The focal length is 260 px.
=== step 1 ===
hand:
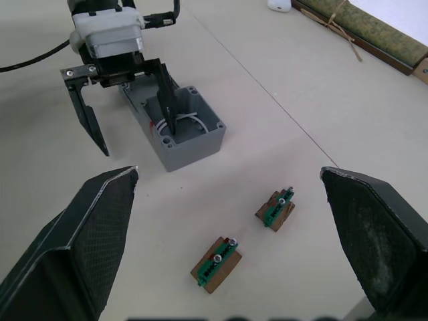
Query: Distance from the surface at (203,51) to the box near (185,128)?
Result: Estimated: 193 millimeters.
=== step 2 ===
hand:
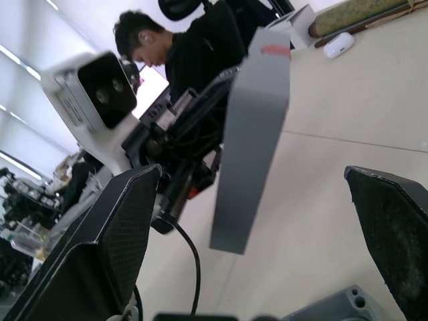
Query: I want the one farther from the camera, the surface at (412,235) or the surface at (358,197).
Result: The surface at (358,197) is the farther one.
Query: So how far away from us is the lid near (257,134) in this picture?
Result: Depth: 82 millimeters.
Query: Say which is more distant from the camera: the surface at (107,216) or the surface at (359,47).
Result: The more distant is the surface at (359,47).
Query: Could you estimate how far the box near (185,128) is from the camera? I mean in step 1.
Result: 320 millimeters.
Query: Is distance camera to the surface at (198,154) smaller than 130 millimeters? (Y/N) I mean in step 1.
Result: N.
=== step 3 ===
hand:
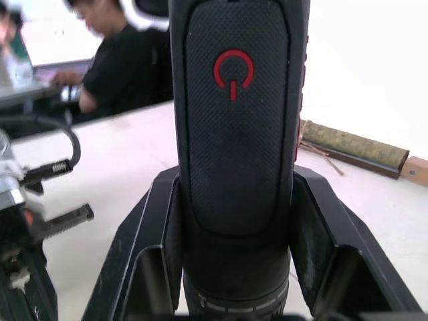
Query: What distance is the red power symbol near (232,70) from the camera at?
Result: 61 millimeters, roughly.
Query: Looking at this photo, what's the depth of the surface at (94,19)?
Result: It's 1016 millimeters away.
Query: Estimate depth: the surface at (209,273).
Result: Maybe 80 millimeters.
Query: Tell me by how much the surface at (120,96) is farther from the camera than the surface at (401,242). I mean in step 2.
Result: Around 101 millimeters, I think.
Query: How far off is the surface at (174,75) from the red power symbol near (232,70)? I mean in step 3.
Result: Estimated: 15 millimeters.
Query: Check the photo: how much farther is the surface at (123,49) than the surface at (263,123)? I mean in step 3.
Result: Roughly 902 millimeters farther from the camera.
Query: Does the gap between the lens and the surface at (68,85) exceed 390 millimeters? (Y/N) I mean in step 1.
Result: N.
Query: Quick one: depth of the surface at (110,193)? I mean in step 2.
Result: The surface at (110,193) sits about 73 millimeters away.
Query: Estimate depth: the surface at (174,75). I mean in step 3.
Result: The depth is 65 millimeters.
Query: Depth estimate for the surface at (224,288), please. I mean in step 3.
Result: 80 millimeters.
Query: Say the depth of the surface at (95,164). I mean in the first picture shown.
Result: 290 millimeters or so.
